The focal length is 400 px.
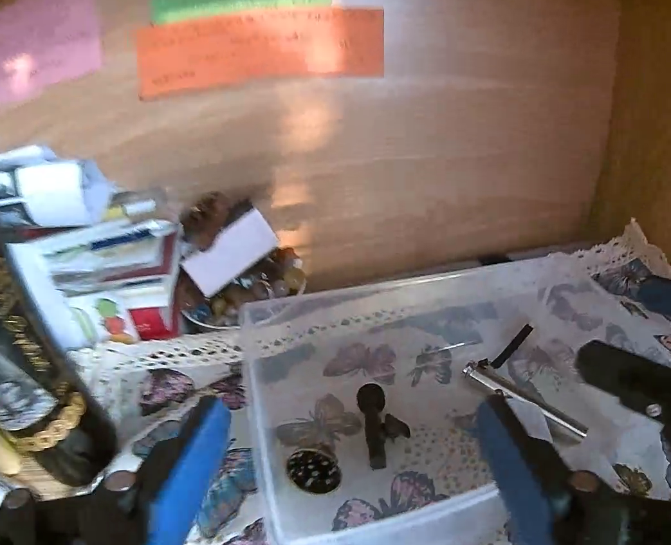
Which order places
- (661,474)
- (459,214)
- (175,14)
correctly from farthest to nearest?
(459,214) > (175,14) > (661,474)

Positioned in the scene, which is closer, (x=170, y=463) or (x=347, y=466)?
(x=170, y=463)

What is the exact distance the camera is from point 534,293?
0.36 meters

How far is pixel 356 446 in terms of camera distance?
0.23 m

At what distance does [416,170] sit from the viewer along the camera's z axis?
1.222 feet

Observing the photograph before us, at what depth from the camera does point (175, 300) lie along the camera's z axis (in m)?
0.28

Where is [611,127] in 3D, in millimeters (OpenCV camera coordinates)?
(345, -192, 388)

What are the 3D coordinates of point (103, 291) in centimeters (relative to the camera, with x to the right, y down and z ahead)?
(-15.1, 1.0, 22.5)

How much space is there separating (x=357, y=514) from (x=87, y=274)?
0.705 ft

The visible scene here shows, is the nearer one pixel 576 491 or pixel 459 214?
pixel 576 491

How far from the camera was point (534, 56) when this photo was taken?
1.085ft

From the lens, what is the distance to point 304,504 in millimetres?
199

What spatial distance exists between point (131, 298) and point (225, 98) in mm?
173

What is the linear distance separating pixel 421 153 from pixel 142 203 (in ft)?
0.83

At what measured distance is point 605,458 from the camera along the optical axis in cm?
20.1

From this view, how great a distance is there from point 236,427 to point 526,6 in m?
0.46

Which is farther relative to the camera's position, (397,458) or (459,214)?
(459,214)

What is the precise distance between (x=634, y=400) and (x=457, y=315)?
237 millimetres

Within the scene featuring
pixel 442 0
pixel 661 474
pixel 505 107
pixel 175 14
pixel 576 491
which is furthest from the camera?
pixel 505 107

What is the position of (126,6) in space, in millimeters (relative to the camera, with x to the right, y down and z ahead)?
(-164, -210, 224)

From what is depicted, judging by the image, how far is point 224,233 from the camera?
0.917 feet

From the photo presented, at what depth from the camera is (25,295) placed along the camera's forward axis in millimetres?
172

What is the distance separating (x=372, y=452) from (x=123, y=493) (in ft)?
0.60
